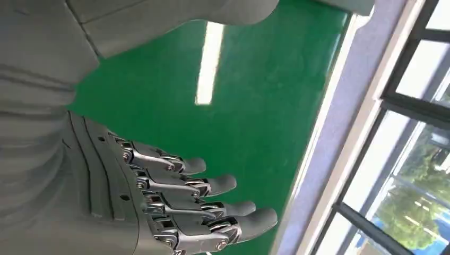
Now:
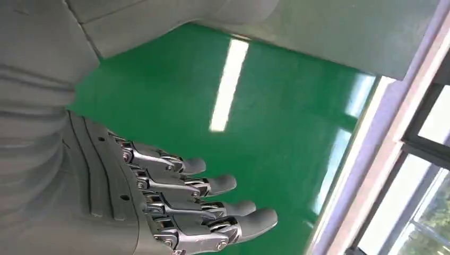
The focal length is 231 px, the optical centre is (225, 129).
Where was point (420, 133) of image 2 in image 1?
[397, 89]
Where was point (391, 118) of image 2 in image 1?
[371, 78]
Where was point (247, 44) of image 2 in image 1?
out of view
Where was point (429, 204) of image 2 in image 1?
[407, 159]
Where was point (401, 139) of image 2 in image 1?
[380, 97]
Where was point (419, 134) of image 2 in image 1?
[397, 90]
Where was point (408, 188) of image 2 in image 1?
[388, 144]
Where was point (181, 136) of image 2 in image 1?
[154, 76]
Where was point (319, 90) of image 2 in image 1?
[288, 30]
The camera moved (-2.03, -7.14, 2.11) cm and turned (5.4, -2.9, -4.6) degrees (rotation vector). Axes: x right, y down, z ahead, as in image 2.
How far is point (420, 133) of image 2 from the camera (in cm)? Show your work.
Same point in image 1: (397, 89)
Lens distortion: small
With the camera's turn undone = (397, 89) rotated by (-5.4, 2.9, 4.6) degrees = (416, 125)
Shift in y = 125 - 133 = -8 px, too small to triangulate
Depth ~ 220.8 cm
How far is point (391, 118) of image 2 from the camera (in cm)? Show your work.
Same point in image 1: (371, 78)
Lens distortion: small
With the camera's turn undone = (371, 78) rotated by (-5.4, 2.9, 4.6) degrees = (389, 112)
Shift in y = 112 - 118 = -6 px, too small to triangulate
Depth ~ 216.1 cm
